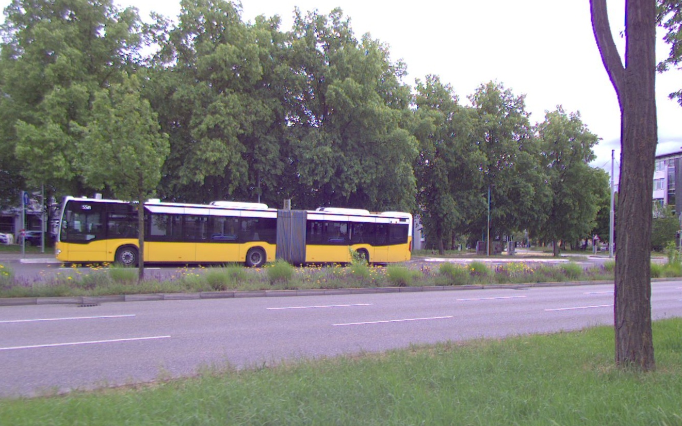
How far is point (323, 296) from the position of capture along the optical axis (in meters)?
14.4

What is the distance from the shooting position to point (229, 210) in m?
24.3

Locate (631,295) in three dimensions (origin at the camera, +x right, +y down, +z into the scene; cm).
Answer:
(312, 85, 542)

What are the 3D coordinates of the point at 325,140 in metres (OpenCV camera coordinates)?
(-0.87, -3.95, 29.34)

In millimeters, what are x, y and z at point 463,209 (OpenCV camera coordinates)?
(10386, -274, 43376)

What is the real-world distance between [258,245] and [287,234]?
158cm

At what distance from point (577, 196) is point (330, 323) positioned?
1922 inches

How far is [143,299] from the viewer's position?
12.8 meters

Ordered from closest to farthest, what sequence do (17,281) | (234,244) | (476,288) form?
(17,281)
(476,288)
(234,244)

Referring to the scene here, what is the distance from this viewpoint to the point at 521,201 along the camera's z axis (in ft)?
153

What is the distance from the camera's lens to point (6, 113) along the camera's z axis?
2596 centimetres

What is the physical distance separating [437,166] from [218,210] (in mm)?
26134

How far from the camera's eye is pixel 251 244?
24.9m

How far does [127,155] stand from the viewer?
13750 mm

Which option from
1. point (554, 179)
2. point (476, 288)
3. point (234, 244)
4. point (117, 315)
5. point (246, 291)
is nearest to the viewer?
point (117, 315)

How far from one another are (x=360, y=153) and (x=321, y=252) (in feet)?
24.6

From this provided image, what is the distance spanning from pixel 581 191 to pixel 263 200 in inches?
1221

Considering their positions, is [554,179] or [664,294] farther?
[554,179]

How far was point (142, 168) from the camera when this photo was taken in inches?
599

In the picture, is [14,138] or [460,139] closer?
[14,138]

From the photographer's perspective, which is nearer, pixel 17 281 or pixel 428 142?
pixel 17 281

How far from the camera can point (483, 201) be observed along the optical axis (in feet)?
140

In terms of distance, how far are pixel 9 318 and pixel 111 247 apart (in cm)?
1310
